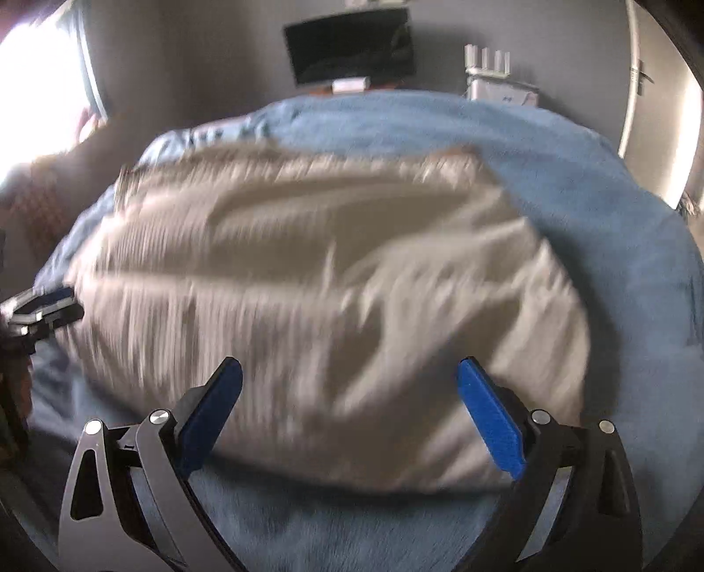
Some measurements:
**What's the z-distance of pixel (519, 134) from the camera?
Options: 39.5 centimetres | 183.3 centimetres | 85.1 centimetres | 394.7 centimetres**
39.5 centimetres

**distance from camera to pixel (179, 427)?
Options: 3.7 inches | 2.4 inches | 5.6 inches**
2.4 inches

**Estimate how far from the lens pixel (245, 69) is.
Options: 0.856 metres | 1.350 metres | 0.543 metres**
1.350 metres

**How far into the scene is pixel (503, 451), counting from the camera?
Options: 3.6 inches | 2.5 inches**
2.5 inches

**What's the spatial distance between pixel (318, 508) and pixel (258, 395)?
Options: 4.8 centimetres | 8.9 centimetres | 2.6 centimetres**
8.9 centimetres

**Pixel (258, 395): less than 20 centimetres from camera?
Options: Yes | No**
Yes

